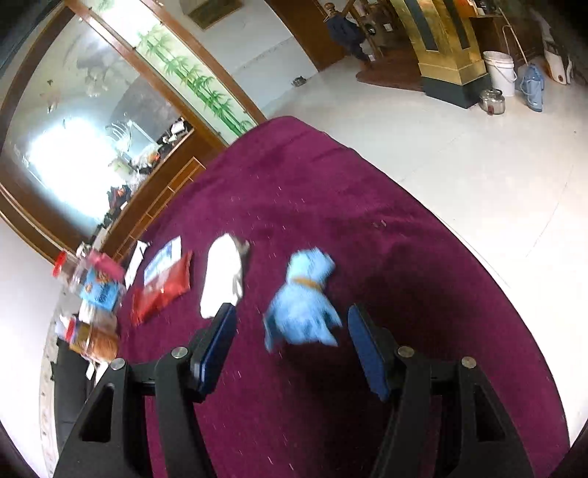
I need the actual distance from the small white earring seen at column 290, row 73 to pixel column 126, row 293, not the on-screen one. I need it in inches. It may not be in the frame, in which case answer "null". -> null
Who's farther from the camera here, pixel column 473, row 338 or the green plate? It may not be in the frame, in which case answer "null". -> null
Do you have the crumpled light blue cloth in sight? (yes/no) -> Yes.
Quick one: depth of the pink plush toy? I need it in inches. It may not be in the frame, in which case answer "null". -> null
